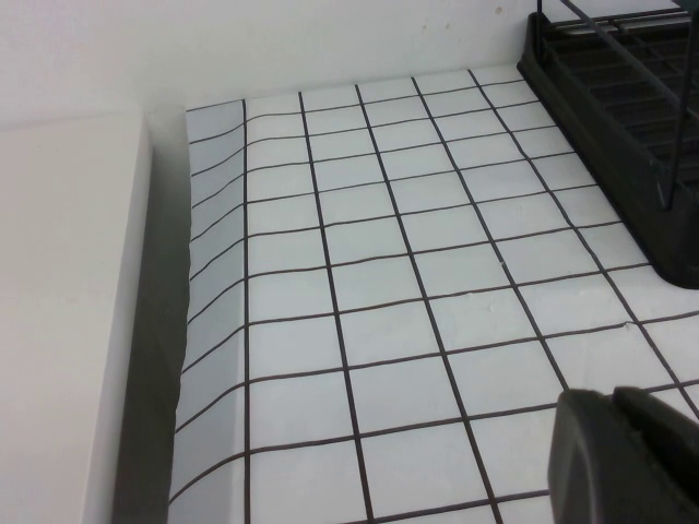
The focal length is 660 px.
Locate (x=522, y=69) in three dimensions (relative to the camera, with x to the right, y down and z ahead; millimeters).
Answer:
(141, -165, 554)

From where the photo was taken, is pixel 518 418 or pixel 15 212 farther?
pixel 15 212

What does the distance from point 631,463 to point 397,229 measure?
31.6 centimetres

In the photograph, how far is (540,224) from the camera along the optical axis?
0.40 m

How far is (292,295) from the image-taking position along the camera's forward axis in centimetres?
36.2

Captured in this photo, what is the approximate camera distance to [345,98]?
54.3 centimetres

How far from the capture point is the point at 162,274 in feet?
1.93

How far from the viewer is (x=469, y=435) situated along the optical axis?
28.5 cm

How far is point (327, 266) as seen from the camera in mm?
379

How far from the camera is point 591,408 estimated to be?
10.3 centimetres

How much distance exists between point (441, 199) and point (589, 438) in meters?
0.34

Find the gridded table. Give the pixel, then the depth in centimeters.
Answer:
(382, 285), 36.2 centimeters

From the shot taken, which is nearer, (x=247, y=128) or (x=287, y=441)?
(x=287, y=441)

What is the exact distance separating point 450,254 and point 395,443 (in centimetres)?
13.1

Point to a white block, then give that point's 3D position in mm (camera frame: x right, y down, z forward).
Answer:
(54,328), at (-161, 33, 362)

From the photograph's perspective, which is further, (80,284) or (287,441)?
(80,284)

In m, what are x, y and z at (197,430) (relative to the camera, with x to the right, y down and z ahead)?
(-0.071, 0.075, 0.305)

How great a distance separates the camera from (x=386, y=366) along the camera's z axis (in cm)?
31.8

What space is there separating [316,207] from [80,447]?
19.8 centimetres
